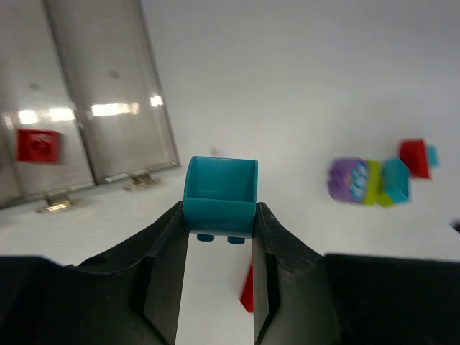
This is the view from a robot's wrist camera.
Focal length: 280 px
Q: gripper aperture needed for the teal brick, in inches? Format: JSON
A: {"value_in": 1.4}
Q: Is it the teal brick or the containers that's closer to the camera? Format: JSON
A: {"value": "teal brick"}
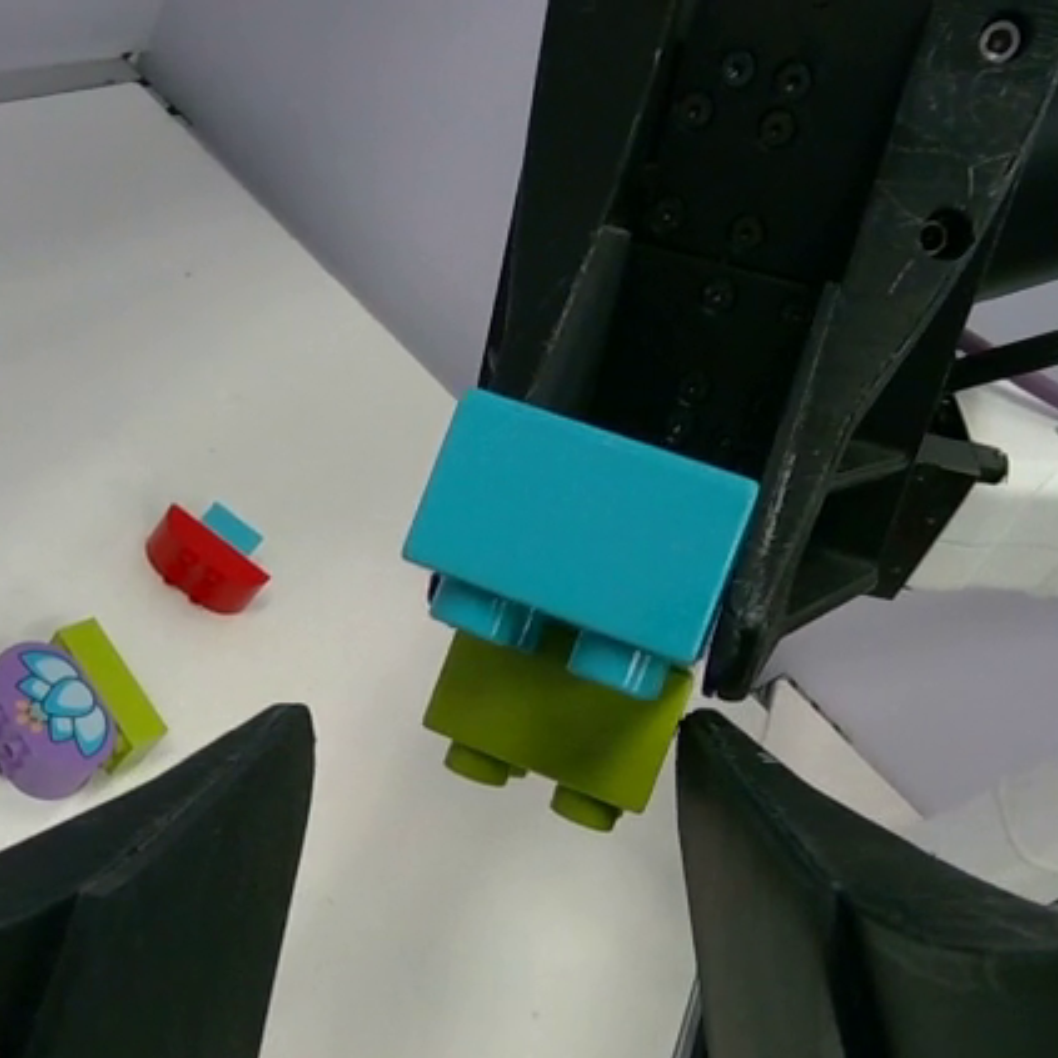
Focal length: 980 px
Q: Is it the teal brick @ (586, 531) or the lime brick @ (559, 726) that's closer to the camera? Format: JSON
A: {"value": "teal brick"}
